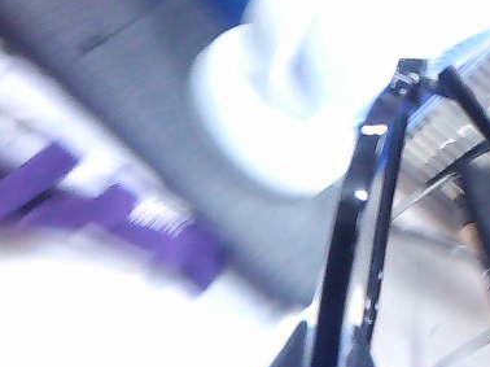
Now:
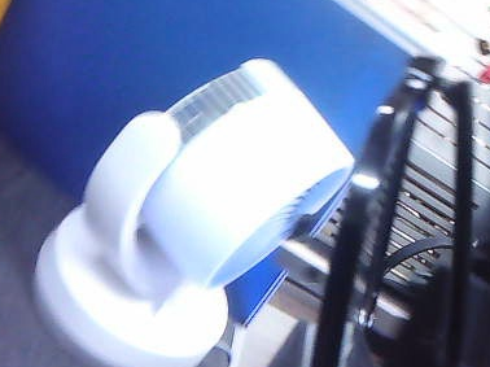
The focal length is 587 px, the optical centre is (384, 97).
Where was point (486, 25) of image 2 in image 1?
out of view
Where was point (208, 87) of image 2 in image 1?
out of view
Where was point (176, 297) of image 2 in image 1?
[312, 127]
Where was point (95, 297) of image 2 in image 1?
[244, 112]
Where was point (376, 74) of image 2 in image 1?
out of view
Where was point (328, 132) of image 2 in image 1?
out of view
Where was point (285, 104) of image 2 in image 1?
out of view
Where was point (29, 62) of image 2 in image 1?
out of view
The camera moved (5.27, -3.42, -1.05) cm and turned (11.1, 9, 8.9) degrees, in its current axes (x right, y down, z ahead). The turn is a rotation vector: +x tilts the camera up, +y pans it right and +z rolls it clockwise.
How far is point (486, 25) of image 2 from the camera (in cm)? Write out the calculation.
Match in image 1: out of view, so can't triangulate
Depth by eye ≈ 177.1 cm
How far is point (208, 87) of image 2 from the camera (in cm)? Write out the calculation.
Match in image 1: out of view, so can't triangulate
Depth by eye ≈ 54.3 cm
